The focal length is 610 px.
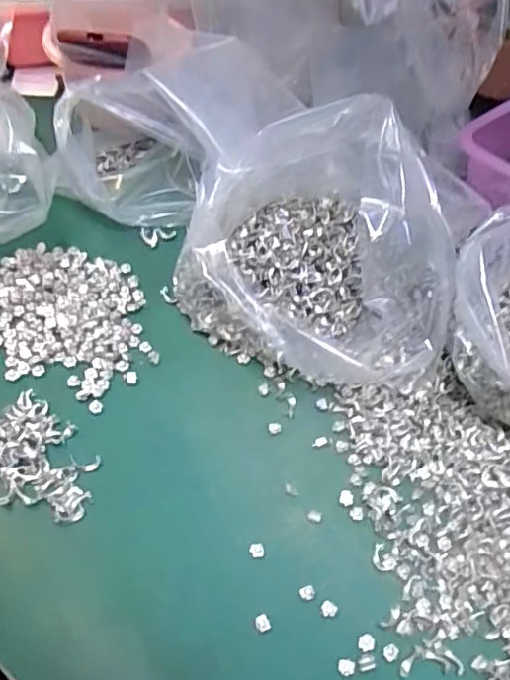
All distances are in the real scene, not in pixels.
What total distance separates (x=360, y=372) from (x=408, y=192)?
144 mm

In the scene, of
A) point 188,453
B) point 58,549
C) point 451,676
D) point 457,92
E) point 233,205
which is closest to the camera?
point 451,676

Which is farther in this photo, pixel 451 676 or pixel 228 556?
pixel 228 556

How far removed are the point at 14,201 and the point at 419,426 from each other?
352mm

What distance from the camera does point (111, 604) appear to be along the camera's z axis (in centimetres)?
36.6

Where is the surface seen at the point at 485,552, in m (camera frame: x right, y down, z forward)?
(0.153, 0.141, 0.396)

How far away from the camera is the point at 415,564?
391 mm

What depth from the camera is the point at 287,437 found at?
45.4 cm

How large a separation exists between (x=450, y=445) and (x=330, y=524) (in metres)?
0.113

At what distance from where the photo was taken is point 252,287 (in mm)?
501

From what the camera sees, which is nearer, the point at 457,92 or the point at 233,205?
the point at 233,205

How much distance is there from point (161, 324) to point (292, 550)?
0.220m

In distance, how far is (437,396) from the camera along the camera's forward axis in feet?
1.572

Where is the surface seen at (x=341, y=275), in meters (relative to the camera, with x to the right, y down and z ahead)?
(0.070, -0.052, 0.500)

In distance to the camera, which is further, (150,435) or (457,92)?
(457,92)

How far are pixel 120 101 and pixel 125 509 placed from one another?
1.207ft

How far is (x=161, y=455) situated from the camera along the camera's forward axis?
1.429 feet

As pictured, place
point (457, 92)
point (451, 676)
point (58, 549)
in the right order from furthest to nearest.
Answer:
point (457, 92) → point (58, 549) → point (451, 676)

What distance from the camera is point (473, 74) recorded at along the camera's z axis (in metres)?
0.619

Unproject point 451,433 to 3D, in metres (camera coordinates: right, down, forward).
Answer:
(0.150, 0.072, 0.461)

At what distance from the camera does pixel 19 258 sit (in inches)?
21.39

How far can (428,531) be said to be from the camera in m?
0.408

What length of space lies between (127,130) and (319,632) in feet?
1.699
